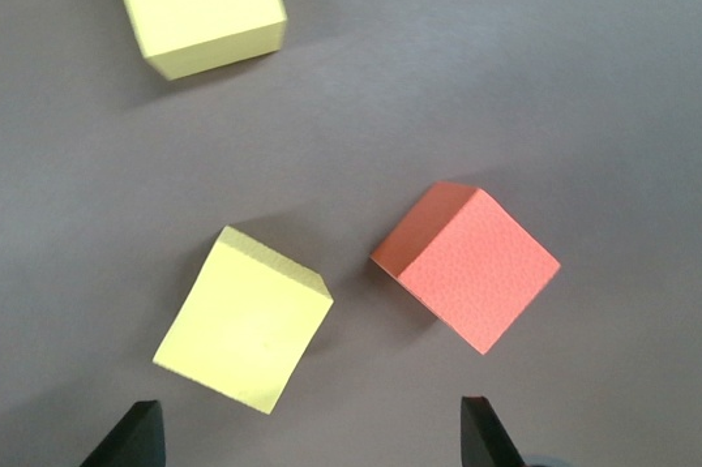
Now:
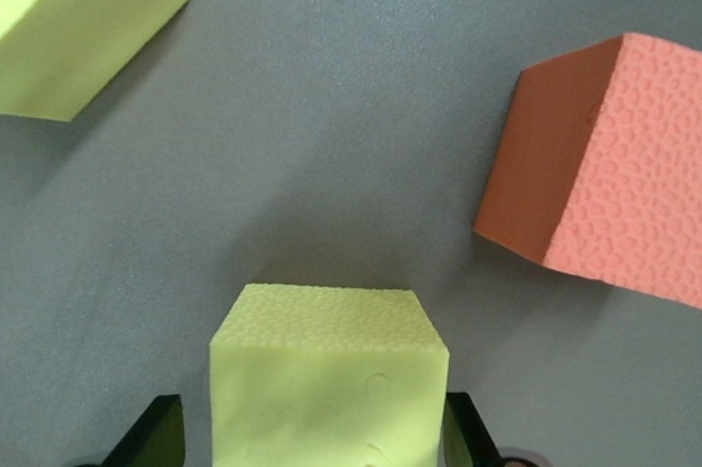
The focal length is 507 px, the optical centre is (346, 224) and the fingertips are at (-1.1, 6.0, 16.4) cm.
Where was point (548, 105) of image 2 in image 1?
[436, 205]
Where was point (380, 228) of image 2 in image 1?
[318, 230]
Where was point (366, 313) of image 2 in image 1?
[294, 269]
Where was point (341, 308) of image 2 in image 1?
[280, 261]
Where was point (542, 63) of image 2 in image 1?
[444, 182]
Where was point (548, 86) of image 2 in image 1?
[440, 195]
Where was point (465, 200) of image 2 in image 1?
[372, 237]
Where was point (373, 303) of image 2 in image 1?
[298, 268]
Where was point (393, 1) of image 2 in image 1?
[385, 110]
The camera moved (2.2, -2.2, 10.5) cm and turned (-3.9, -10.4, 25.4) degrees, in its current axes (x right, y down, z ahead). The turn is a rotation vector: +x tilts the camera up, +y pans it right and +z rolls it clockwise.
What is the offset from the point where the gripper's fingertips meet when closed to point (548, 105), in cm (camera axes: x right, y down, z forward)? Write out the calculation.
Match in image 1: (436, 205)
Lens distortion: small
Corrected for the turn = (436, 205) rotated by (3.9, 10.4, -25.4) degrees = (507, 110)
Disparity in x = 507 − 548 = -41 px
Pixels from centre = 507 − 346 = 161 px
Depth = (focal length × move right − pixels from centre × move ahead) ÷ disparity = (507 × 2.2 − 161 × 10.5) ÷ (-41) = (1115.4 − 1690.5) ÷ (-41) = -575.1 ÷ (-41) = 14.0 cm
Right of the camera = (x − centre x) × depth ÷ focal length = (548 − 346) × 14.0 ÷ 507 = 5.6 cm
Down from the camera = (y − centre y) × depth ÷ focal length = (105 − 224) × 14.0 ÷ 507 = -3.3 cm
From the fingertips = (right, down, depth) − fingertips = (5.6, -3.3, 14.0) − (-1.1, 6.0, 16.4) = (6.7, -9.3, -2.4) cm
If I closed now, would that point be between the fingertips? no
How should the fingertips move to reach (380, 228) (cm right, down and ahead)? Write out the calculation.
Match in image 1: (318, 230)
Lens distortion: small
Corrected for the turn = (318, 230) rotated by (3.9, 10.4, -25.4) degrees = (405, 188)
Disparity in y = 188 − 228 = -40 px
Pixels from centre = 188 − 224 = -36 px
Depth = (focal length × move down − pixels from centre × move ahead) ÷ disparity = (507 × (-2.2) − (-36) × 10.5) ÷ (-40) = (-1115.4 − (-378)) ÷ (-40) = -737.4 ÷ (-40) = 18.4 cm
Right of the camera = (x − centre x) × depth ÷ focal length = (380 − 346) × 18.4 ÷ 507 = 1.2 cm
Down from the camera = (y − centre y) × depth ÷ focal length = (228 − 224) × 18.4 ÷ 507 = 0.1 cm
From the fingertips = (right, down, depth) − fingertips = (1.2, 0.1, 18.4) − (-1.1, 6.0, 16.4) = (2.3, -5.9, 2.0) cm
If I closed now, would that point be between the fingertips? no
